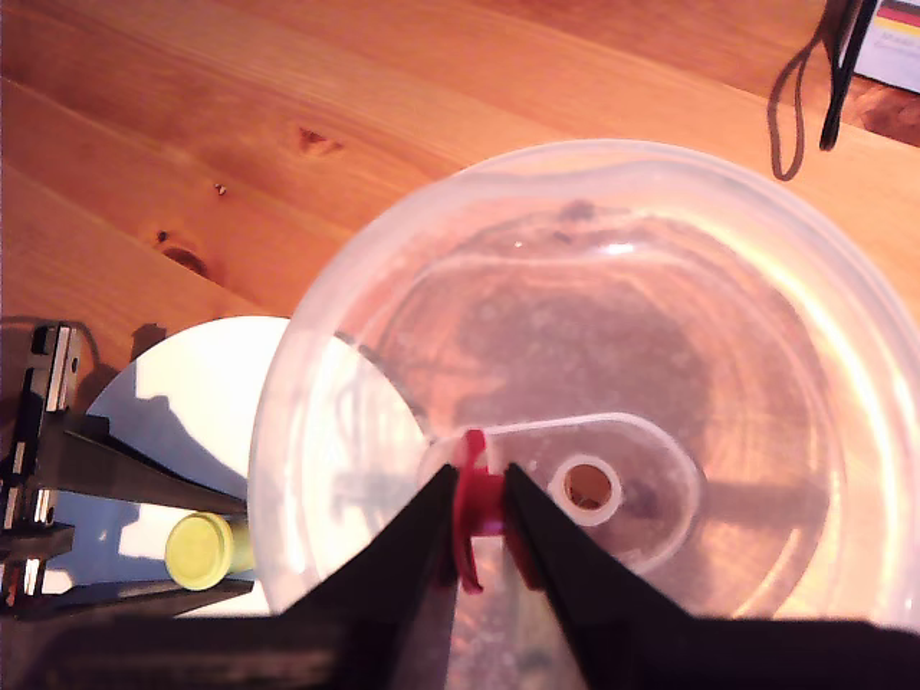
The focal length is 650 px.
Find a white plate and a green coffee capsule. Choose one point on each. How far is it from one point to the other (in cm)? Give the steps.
White plate: pixel (200, 396), depth ≈ 31.8 cm
Green coffee capsule: pixel (200, 549), depth ≈ 26.6 cm
Gap across the image ≈ 6.2 cm
Depth gap = 31.8 - 26.6 = 5.2 cm
Total distance = √(gap across the image² + depth gap²) = √(6.2² + 5.2²) = 8.1 cm
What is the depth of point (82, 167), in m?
0.384
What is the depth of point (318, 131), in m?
0.346
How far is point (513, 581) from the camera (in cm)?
10.8
